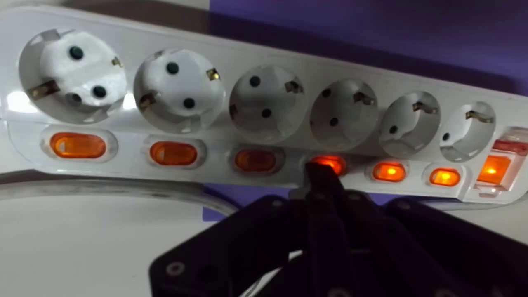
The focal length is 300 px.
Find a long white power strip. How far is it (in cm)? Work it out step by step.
Position in the image: (145, 86)
Endpoints: (258, 184), (267, 47)
Span in pixels = √((267 − 258)² + (184 − 47)²) = 137 px
True span ≈ 7.2 cm
Distance = focal length × true span ÷ span in pixels = 300 × 7.2 ÷ 137 = 15.8 cm
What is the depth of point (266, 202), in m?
0.12
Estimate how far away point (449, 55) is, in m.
0.21
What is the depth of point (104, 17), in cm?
12.0
